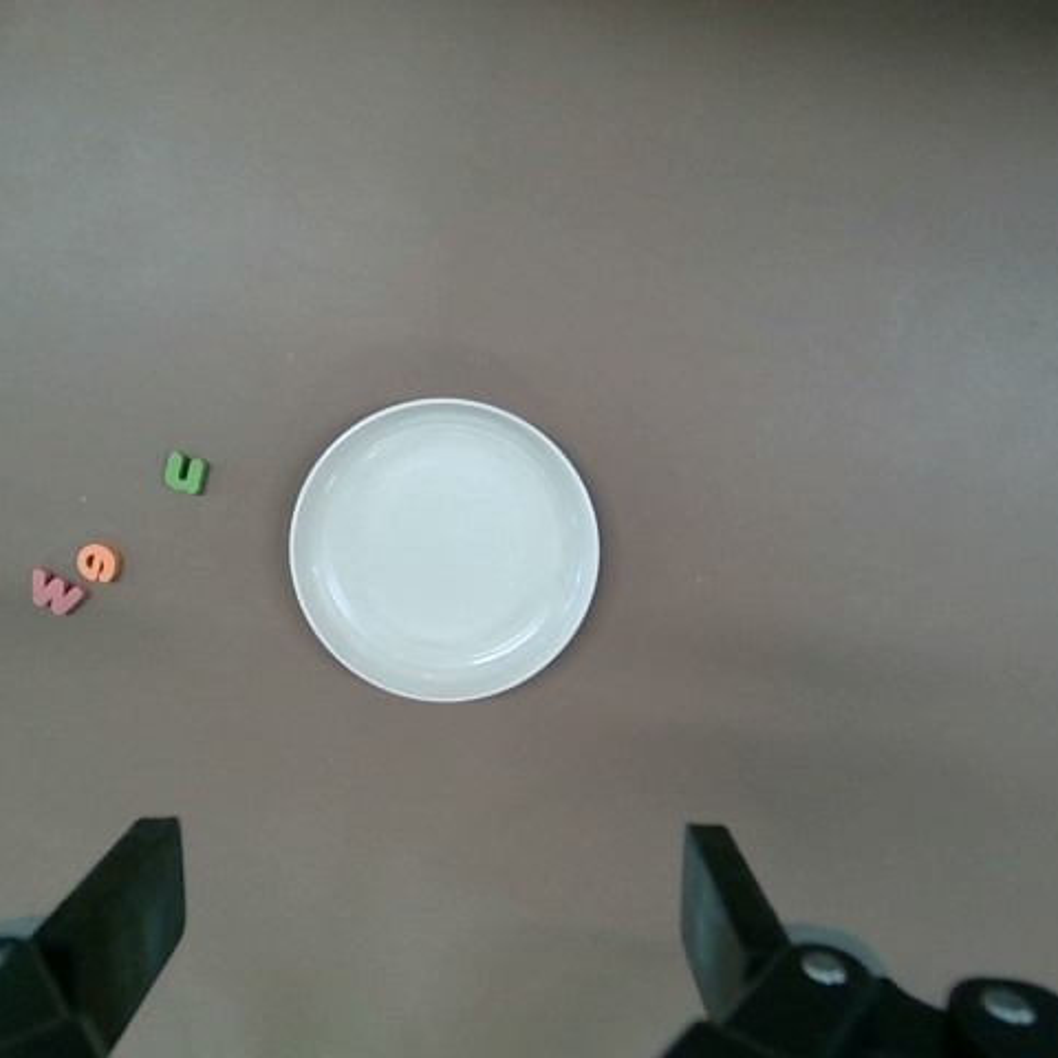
To fit around the beige plate @ (441, 549), the fingers should spread 20 centimeters.
